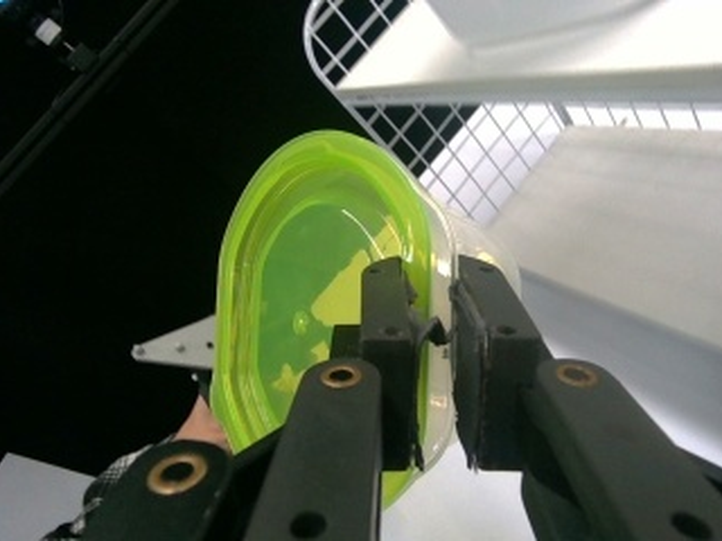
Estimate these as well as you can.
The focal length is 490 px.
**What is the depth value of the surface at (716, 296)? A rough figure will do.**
The surface at (716, 296) sits about 11 in away.

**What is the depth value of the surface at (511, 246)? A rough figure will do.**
The surface at (511, 246) sits about 16 in away.

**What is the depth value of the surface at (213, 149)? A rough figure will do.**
The surface at (213, 149) sits about 44 in away.

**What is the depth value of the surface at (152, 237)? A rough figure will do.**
The surface at (152, 237) sits about 44 in away.

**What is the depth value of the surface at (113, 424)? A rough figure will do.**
The surface at (113, 424) sits about 48 in away.

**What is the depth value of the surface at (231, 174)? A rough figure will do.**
The surface at (231, 174) sits about 45 in away.

